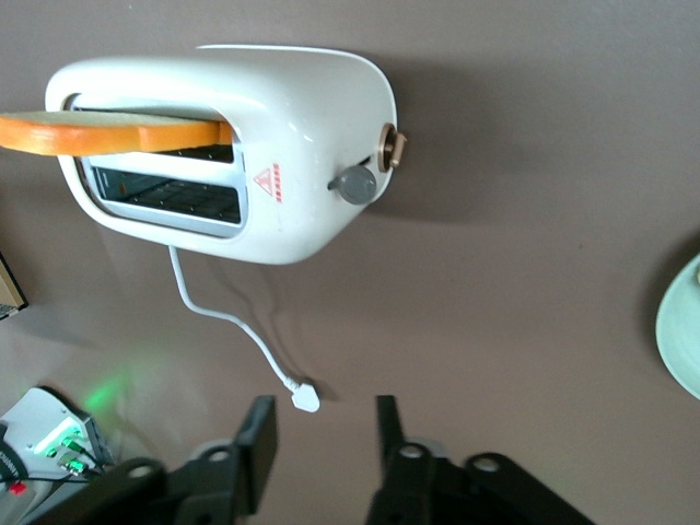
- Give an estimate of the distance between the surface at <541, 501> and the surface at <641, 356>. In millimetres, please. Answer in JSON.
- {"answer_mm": 376}
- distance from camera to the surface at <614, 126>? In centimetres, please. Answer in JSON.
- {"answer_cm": 31.5}
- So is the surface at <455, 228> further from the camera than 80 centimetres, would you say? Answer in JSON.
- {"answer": false}
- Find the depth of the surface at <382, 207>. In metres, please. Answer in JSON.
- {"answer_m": 0.416}
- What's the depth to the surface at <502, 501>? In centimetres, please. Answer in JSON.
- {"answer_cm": 8.8}
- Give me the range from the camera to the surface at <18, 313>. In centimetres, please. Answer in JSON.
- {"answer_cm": 78.3}
